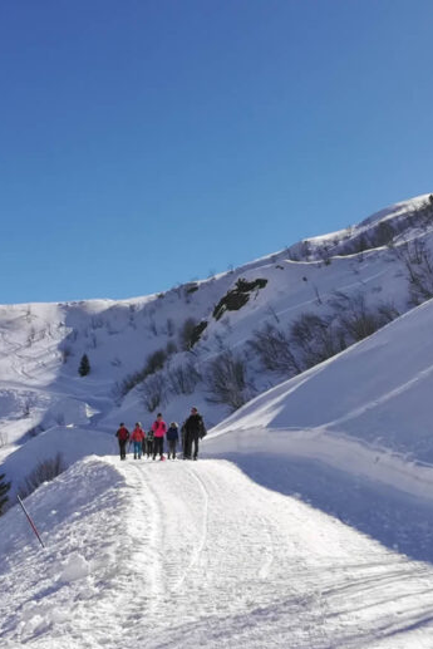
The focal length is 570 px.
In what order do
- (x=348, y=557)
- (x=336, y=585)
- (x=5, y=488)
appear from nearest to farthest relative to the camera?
1. (x=336, y=585)
2. (x=348, y=557)
3. (x=5, y=488)

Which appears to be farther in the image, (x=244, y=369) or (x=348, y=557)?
(x=244, y=369)

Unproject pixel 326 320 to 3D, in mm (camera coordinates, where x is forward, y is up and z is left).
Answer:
(46661, 300, -9108)

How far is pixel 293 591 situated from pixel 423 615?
1.26 metres

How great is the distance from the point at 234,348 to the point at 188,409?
24.4 ft

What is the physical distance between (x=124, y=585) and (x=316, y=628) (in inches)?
100

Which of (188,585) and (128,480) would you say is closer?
(188,585)

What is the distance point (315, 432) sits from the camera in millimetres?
16043

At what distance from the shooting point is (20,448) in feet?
168

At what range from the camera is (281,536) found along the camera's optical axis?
25.9 feet

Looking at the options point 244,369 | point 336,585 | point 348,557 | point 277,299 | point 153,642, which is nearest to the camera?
point 153,642

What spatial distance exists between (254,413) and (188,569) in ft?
58.7

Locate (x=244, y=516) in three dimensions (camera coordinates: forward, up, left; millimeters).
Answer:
(9465, -3167, -466)

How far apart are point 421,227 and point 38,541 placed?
58.2 metres

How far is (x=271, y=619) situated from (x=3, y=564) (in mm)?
9162

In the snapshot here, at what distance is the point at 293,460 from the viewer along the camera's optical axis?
16.2m

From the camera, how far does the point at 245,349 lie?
51301 millimetres

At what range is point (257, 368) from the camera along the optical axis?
49206 millimetres

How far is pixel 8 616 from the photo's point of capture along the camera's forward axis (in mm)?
6720

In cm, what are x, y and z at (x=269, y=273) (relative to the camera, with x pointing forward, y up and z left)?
(6318, 569, -590)

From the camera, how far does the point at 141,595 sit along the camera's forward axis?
588 cm

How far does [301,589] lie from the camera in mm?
5497

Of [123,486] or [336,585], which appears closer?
[336,585]
